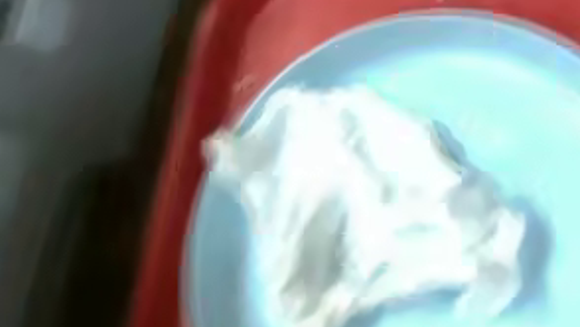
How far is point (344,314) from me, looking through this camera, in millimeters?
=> 250 mm
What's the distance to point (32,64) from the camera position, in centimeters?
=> 27.1 cm
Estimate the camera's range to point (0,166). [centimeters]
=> 27.2 cm
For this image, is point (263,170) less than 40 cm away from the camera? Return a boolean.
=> True
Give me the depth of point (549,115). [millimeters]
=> 220 mm
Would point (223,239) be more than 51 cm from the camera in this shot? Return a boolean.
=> False
